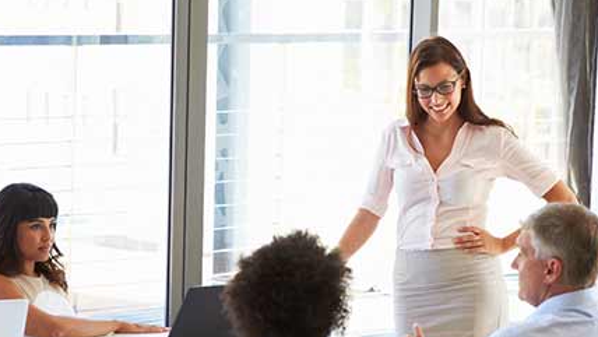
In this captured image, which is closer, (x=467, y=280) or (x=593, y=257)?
(x=593, y=257)

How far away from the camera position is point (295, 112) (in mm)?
5592

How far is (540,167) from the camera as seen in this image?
4.60 meters

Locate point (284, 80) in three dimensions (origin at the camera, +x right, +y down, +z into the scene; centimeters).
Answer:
(-5, -31, 554)

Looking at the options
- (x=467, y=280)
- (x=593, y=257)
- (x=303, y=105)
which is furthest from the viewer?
(x=303, y=105)

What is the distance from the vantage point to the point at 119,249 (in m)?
5.18

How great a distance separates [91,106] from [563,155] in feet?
7.72

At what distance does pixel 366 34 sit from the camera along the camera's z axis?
19.1 ft

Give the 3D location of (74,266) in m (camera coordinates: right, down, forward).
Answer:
(-0.74, 0.32, 5.10)

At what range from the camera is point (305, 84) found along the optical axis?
5609mm

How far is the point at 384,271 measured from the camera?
611 centimetres

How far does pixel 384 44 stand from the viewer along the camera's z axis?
593 centimetres

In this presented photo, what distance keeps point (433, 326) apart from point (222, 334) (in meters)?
0.95

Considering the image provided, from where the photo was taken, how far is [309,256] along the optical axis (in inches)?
115

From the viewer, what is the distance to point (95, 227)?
512 centimetres

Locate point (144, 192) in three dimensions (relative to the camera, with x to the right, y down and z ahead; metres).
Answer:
(-0.52, 0.08, 5.21)

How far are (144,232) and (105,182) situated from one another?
0.24m

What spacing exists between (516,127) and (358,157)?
0.92 metres

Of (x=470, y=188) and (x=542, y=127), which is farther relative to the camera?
(x=542, y=127)

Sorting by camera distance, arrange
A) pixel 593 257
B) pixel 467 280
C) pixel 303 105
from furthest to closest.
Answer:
pixel 303 105 → pixel 467 280 → pixel 593 257

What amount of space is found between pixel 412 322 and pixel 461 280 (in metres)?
0.19

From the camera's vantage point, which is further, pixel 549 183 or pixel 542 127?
pixel 542 127

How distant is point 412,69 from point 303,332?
169 cm
